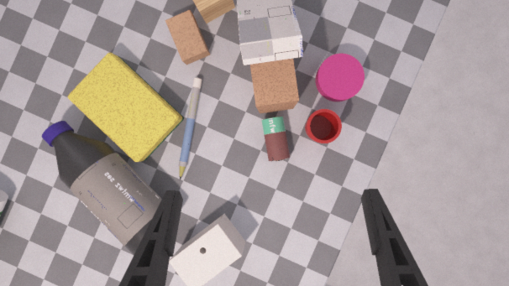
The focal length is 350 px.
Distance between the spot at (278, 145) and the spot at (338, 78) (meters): 0.10
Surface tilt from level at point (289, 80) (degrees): 0
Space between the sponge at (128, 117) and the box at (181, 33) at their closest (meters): 0.05
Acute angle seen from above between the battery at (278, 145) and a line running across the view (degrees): 80
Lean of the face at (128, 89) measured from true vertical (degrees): 90
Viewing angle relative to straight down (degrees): 3
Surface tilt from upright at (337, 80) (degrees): 90
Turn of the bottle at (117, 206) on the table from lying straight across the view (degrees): 46
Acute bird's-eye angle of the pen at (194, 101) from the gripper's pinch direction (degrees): 79
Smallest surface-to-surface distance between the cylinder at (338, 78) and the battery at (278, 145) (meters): 0.05
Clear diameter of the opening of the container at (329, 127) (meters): 0.03
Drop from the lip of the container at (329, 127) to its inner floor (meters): 0.04
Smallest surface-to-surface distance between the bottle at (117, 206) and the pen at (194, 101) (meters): 0.03
